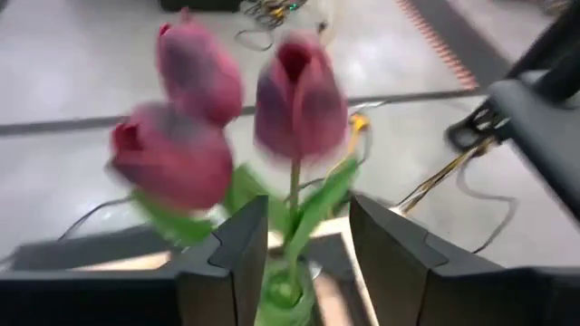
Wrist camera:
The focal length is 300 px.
With the gripper as reference, the maroon flower at pixel column 198, row 68 sits to the left.
As far as I can tell, the maroon flower at pixel column 198, row 68 is 11.1 centimetres from the camera.
The up/down offset of the maroon flower at pixel column 198, row 68 from the tool axis, in the gripper's own frame, is 5.0 centimetres up.
